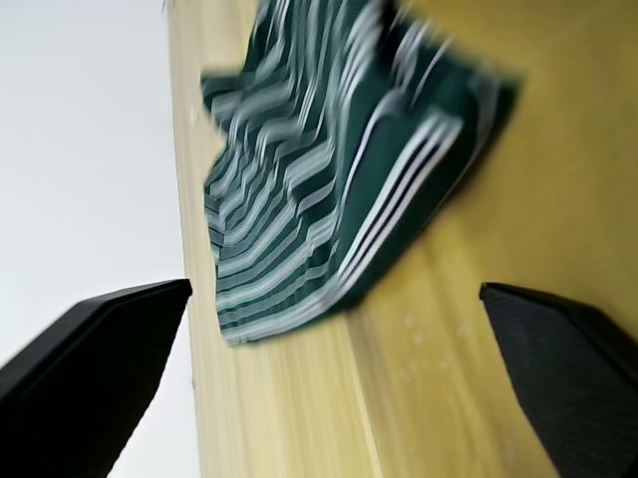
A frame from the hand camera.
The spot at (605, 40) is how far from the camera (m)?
0.076 m.
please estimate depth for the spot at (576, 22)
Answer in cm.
8.1 cm.
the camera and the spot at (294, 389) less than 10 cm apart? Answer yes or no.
No.
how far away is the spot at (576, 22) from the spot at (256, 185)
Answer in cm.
21.9 cm.
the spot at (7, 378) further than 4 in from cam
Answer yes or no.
No.
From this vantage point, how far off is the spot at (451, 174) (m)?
0.110 m.
